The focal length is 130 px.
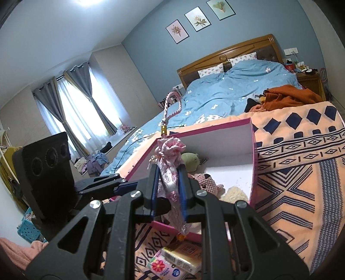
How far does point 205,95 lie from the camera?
1300 mm

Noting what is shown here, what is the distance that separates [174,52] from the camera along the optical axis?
208.3cm

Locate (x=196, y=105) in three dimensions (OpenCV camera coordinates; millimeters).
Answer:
(301, -300, 1305)

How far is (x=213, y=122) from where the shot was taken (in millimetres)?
522

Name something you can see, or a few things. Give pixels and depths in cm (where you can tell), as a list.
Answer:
- orange patterned blanket (302, 183)
- pink knitted plush (207, 183): 23.8 cm
- cream plush (233, 194): 19.7 cm
- blue duvet (237, 90): 105.1 cm
- flowered tissue pack (165, 268)
- small barcoded packet (183, 256)

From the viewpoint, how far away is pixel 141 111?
2.81 m

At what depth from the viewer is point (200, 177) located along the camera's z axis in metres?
0.25

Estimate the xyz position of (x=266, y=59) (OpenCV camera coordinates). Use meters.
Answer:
(1.329, -1.007, 1.181)

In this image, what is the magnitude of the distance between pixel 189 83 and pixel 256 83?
1419 millimetres

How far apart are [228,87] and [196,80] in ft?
2.64

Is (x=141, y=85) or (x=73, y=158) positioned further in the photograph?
(x=141, y=85)

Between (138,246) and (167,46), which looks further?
(167,46)

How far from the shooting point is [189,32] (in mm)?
1680

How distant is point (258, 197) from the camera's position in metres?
0.19

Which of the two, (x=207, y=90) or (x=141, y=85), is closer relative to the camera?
(x=207, y=90)

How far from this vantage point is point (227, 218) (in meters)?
0.06

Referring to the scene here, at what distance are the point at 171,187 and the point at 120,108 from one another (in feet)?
8.91

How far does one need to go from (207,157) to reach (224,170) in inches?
2.90
